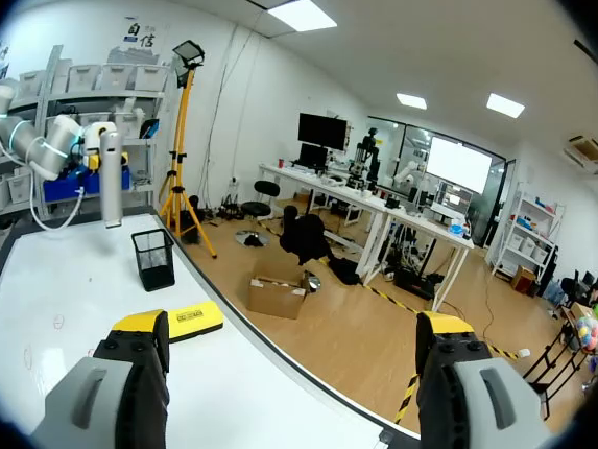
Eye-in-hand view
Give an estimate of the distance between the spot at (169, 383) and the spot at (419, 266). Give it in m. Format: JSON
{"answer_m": 2.704}
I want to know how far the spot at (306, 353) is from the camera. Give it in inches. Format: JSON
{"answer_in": 44.8}
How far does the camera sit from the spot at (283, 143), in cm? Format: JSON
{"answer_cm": 340.4}
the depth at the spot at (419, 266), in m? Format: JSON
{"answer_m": 2.344}
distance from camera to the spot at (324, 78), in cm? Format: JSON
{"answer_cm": 354.0}
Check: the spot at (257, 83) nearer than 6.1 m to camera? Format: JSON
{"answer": true}
